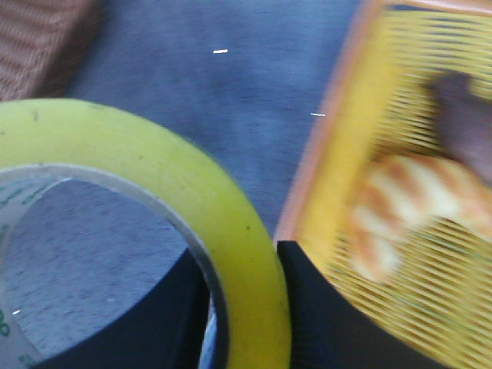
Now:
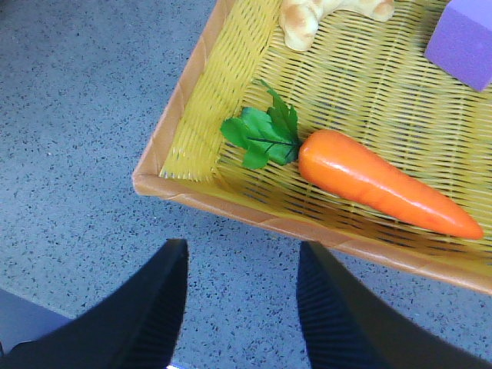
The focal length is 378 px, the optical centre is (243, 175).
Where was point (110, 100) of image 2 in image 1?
hidden
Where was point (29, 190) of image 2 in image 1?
out of view
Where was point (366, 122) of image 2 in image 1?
out of view
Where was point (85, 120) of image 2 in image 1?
hidden
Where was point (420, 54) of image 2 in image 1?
out of view
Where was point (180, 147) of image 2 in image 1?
out of view
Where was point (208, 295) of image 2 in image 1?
out of view
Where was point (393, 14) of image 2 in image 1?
out of view
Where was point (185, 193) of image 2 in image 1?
out of view
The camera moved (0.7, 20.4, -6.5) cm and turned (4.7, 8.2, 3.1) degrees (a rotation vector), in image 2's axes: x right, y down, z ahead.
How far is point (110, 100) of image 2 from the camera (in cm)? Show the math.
Match in image 1: hidden, so can't triangulate
Depth: about 33.7 cm
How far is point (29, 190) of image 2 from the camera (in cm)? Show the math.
Match in image 1: out of view, so can't triangulate
Depth: about 30.5 cm
